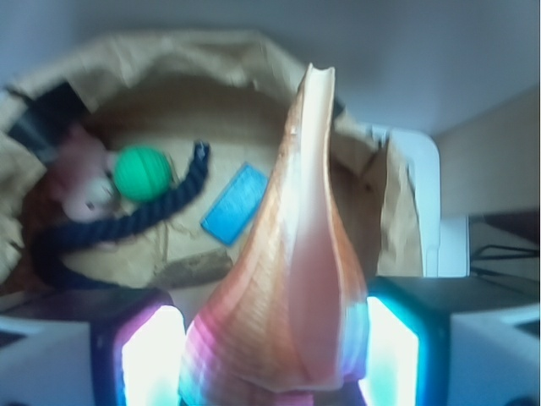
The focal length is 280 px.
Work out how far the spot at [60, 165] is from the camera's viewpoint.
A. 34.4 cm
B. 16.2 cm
B
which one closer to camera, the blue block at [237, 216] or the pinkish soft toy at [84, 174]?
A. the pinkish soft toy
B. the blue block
A
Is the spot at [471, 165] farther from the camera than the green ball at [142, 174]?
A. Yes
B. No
A
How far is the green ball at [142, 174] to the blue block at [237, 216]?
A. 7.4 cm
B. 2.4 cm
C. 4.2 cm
A
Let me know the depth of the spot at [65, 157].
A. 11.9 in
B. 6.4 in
B
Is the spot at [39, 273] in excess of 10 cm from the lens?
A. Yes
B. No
A
